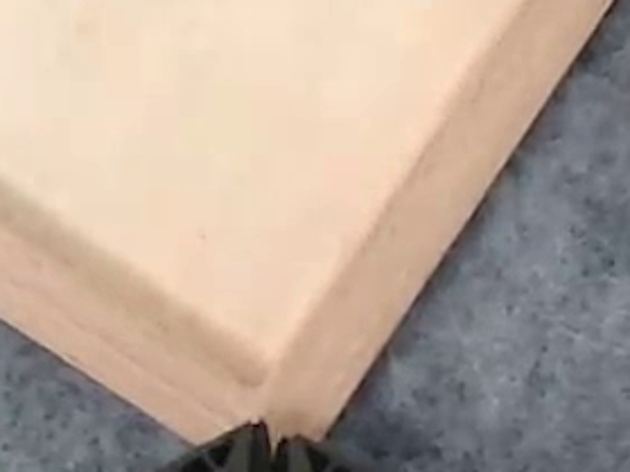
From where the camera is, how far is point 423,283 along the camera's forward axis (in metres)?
0.129

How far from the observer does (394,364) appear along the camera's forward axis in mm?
135

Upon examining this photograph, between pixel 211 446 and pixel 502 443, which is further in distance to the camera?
pixel 502 443

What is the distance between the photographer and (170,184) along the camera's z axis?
0.134 meters

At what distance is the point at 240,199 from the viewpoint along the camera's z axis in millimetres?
135

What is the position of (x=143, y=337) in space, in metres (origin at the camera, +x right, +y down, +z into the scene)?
(-0.020, 0.012, 0.122)

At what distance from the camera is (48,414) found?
13.1 centimetres

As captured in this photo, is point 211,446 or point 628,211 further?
point 628,211

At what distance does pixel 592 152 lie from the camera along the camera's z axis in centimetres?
14.2

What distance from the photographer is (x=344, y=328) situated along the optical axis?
4.98 inches

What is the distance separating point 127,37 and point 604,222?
69 millimetres

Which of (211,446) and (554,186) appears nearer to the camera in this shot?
(211,446)

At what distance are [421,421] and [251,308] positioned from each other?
0.090 ft

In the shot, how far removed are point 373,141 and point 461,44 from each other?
0.018 meters

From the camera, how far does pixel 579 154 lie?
14.2cm

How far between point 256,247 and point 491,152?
1.30 inches

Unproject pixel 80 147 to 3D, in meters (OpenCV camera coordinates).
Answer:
(-0.030, -0.011, 0.134)

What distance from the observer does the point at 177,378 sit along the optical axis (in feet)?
0.398

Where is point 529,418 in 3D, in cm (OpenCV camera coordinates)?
(2.9, 2.5, 13.6)

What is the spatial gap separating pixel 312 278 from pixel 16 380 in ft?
0.132
